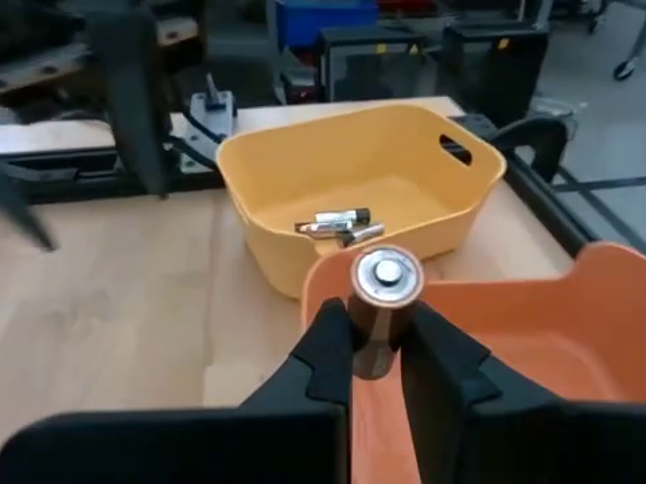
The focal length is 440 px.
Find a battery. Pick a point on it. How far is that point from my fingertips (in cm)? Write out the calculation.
Where the fingertips would meet: at (376, 319), depth ≈ 10.9 cm
Battery: at (386, 273), depth ≈ 8.5 cm
Ahead = object depth - fingertip depth = 8.5 - 10.9 = -2.4 cm
Right of the fingertips ≈ 0.0 cm
Down from the fingertips ≈ -1.3 cm
Distance = sqrt(ahead^2 + right^2 + down^2) = sqrt((-2.4)^2 + 0.0^2 + (-1.3)^2) = 2.7 cm
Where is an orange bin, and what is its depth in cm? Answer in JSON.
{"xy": [578, 327], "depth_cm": 28.9}
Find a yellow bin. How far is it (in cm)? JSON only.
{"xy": [362, 159], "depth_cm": 42.6}
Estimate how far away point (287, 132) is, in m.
0.371
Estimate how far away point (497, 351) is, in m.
0.292
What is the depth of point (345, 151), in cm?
41.1
